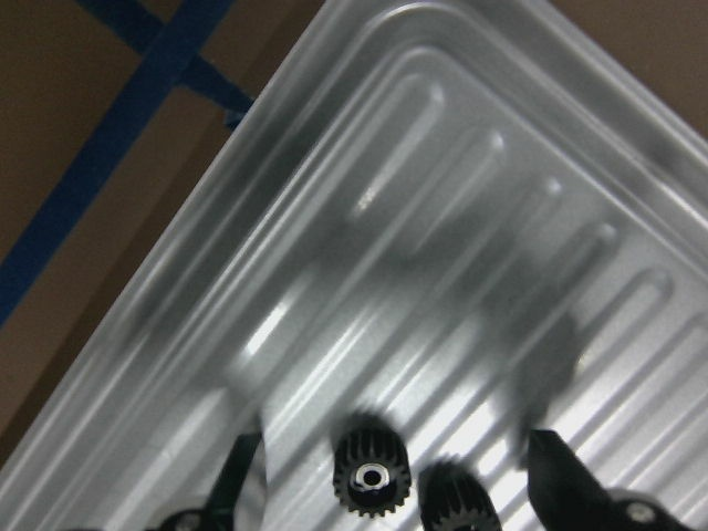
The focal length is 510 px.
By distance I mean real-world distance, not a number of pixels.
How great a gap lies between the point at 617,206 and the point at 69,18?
14.8 centimetres

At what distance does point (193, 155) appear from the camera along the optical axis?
135mm

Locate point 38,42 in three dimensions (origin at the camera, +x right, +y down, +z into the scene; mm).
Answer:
(-80, -56, 129)

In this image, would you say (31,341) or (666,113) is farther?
(31,341)

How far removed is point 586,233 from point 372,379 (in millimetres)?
70

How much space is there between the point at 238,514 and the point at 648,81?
0.144 meters

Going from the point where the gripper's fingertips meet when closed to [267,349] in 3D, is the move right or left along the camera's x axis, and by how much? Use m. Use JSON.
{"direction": "left", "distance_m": 0.037}

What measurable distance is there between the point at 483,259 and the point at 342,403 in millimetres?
57

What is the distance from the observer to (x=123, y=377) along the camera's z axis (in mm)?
146

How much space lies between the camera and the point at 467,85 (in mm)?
129

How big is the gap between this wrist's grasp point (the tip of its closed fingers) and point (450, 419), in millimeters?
24

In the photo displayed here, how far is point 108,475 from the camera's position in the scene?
6.03 inches

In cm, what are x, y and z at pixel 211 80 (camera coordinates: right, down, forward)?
(-3.7, -4.7, 13.1)

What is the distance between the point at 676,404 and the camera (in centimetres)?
14.6

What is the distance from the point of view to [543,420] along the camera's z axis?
0.148 metres

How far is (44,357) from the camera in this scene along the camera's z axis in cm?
14.7

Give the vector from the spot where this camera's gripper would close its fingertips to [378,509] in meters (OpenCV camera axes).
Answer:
(-0.006, 0.009, -0.020)

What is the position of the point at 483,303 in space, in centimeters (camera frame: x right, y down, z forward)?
(3.5, 1.0, 14.1)

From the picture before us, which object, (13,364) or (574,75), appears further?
(13,364)

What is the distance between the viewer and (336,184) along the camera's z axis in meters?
0.134

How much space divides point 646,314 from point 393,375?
71 millimetres

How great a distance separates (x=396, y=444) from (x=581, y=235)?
3.01 inches

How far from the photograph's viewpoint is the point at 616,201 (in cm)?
13.4
